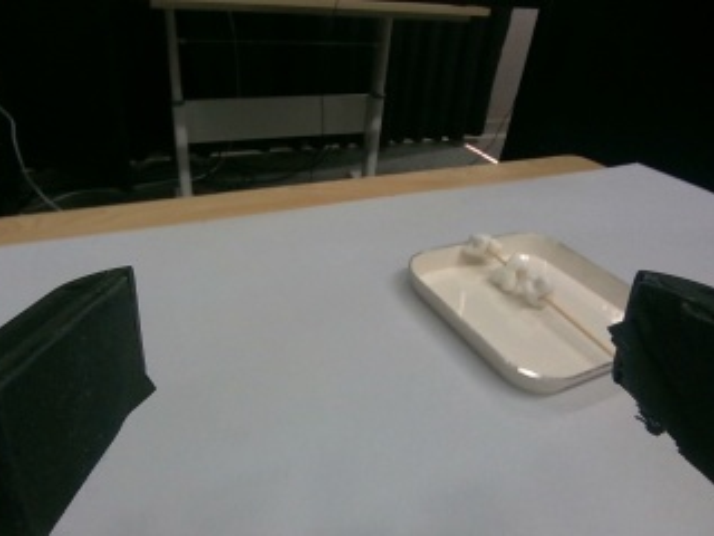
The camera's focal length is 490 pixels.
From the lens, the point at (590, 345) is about 33.6 cm away.
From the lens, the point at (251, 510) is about 21.5 cm away.
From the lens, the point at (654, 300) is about 7.9 cm away.
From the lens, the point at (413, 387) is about 29.0 cm away.
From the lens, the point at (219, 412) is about 25.9 cm away.
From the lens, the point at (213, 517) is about 21.0 cm away.
